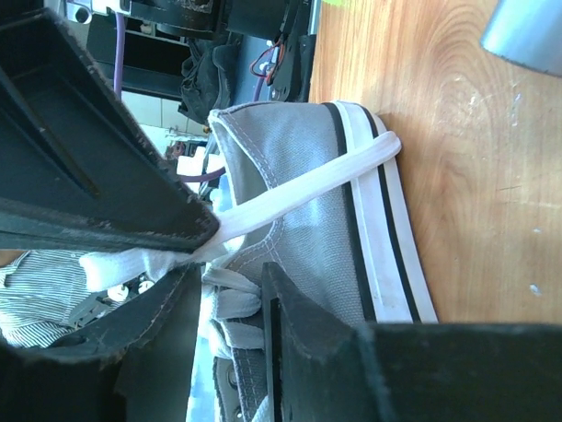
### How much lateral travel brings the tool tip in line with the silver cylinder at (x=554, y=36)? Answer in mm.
I need to move sideways to line up with the silver cylinder at (x=554, y=36), and the move is 70 millimetres to the right.

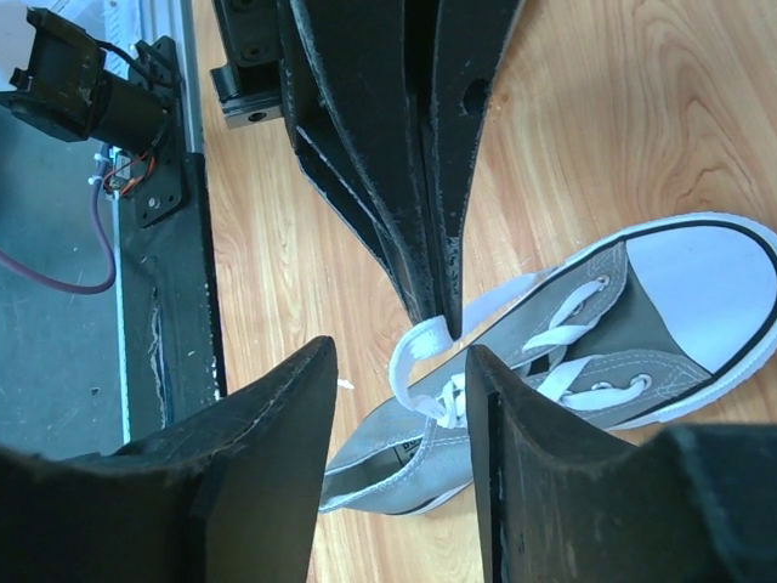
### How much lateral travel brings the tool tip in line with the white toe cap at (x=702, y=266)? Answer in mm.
I need to move sideways to line up with the white toe cap at (x=702, y=266), and the move is 128 millimetres to the right.

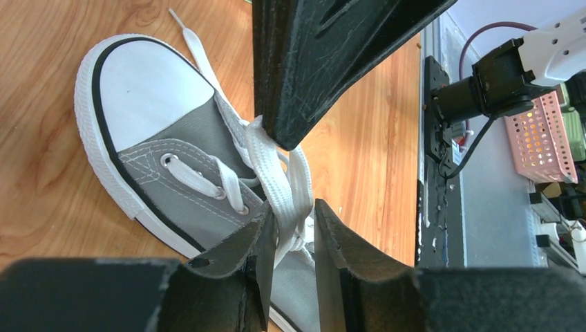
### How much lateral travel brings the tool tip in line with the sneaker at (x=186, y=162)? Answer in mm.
I need to move sideways to line up with the sneaker at (x=186, y=162), and the move is 60 millimetres to the left.

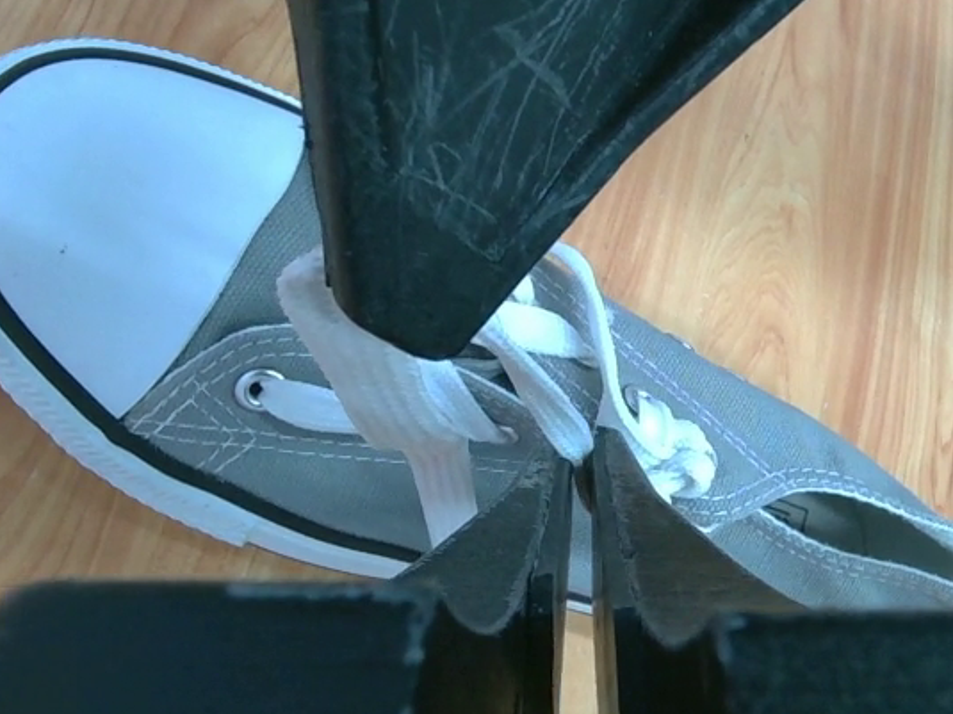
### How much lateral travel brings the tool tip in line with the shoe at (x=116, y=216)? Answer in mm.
I need to move sideways to line up with the shoe at (x=116, y=216), and the move is 85 millimetres to the left.

